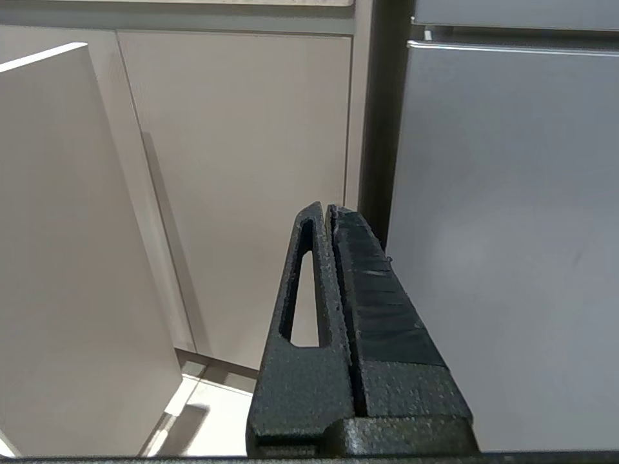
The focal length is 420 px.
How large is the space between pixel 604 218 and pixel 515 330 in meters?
0.17

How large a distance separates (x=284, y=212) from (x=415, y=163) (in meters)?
0.24

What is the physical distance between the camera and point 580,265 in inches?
17.12

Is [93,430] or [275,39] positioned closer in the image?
[275,39]

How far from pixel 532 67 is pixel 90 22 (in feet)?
1.74

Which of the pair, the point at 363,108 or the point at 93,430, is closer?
the point at 363,108

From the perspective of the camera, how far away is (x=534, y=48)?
349mm

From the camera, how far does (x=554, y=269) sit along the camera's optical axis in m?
0.45

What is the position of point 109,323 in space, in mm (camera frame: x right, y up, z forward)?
(-303, -138, 617)

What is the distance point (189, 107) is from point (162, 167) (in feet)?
0.40

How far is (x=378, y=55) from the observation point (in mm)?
474

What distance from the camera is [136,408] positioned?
2.396 feet

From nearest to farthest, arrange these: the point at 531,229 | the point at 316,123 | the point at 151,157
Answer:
1. the point at 531,229
2. the point at 316,123
3. the point at 151,157

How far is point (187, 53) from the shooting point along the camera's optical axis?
521 millimetres

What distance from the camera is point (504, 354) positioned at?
0.53 m

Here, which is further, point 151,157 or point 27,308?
point 151,157

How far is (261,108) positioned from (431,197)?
0.24 m

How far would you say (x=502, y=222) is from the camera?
0.44 metres

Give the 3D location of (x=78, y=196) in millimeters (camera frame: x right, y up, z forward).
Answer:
(-290, 45, 509)

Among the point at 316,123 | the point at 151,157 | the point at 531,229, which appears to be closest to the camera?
the point at 531,229

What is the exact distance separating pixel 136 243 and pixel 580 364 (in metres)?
0.63

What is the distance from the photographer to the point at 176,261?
0.76 metres

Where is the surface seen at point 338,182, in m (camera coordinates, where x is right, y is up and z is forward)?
(0.038, 0.067, 0.564)
